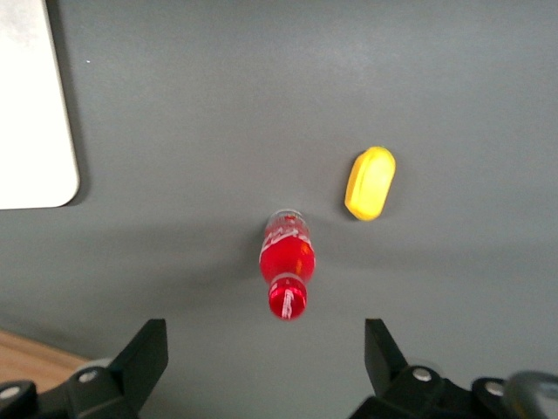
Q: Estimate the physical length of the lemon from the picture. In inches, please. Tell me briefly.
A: I make the lemon about 3.3 in.
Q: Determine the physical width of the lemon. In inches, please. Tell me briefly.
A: That'd be about 1.9 in.
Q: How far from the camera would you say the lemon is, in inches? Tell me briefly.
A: That's 14.4 in.
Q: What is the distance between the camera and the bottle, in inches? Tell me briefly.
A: The camera is 10.5 in from the bottle.
